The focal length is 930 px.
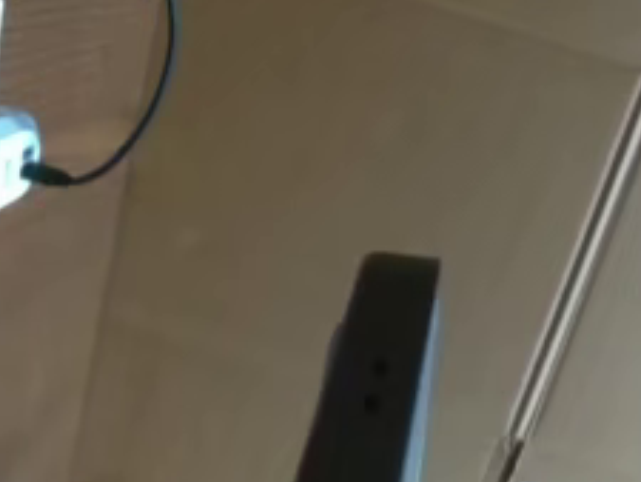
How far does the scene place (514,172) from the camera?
846 mm

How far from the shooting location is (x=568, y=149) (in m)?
0.834

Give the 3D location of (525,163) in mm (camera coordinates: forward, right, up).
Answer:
(843, 189, 70)

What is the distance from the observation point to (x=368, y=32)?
0.831 metres

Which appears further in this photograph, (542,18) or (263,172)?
(263,172)

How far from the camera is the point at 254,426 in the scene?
96.0 cm

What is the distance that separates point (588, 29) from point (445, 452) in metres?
0.435

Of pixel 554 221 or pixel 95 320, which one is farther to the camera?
pixel 95 320

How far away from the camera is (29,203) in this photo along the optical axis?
674 mm

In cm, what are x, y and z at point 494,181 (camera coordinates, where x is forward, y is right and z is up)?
(85.1, 16.1, 5.5)

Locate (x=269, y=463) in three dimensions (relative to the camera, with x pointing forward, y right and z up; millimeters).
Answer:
(970, -53, -233)

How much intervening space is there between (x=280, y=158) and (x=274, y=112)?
43mm

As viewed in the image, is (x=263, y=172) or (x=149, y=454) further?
(x=149, y=454)

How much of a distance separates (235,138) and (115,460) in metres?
0.378

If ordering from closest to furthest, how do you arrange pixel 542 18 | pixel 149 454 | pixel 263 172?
1. pixel 542 18
2. pixel 263 172
3. pixel 149 454

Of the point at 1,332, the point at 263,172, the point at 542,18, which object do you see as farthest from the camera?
the point at 263,172

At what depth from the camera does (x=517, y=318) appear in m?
0.886

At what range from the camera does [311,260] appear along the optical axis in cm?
89.8

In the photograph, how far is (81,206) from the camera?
78.6 cm

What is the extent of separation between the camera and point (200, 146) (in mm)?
881

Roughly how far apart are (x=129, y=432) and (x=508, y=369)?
401 millimetres

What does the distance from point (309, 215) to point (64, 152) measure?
25.4 cm

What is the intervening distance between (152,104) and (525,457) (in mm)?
505
